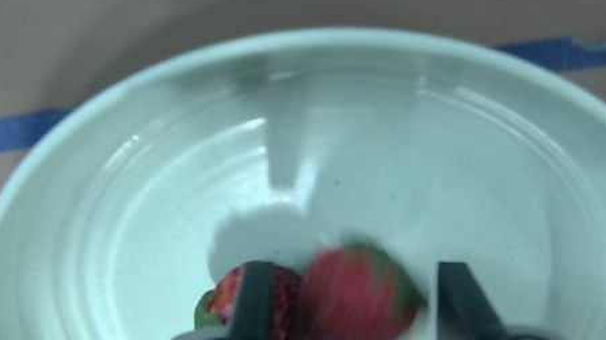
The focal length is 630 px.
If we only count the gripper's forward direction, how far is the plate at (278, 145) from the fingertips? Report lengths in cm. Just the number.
0.7
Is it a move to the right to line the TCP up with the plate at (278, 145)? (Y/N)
N
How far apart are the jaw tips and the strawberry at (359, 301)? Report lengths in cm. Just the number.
0.2
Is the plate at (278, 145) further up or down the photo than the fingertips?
up
